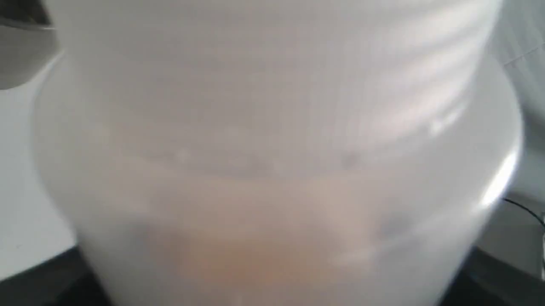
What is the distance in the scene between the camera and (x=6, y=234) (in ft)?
0.727

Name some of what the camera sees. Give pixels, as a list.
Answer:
- bottle (272,170)

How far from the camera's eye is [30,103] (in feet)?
0.796

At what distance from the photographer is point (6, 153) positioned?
0.752 feet

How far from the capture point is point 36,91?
247 millimetres

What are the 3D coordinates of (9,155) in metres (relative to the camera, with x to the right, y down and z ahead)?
(-0.158, 0.007, 0.230)

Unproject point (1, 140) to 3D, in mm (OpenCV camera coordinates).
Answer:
(-162, -2, 228)

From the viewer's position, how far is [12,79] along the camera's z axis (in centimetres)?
23.4

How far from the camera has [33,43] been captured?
0.200m

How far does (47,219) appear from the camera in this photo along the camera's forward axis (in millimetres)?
237

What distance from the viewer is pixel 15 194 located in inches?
8.99
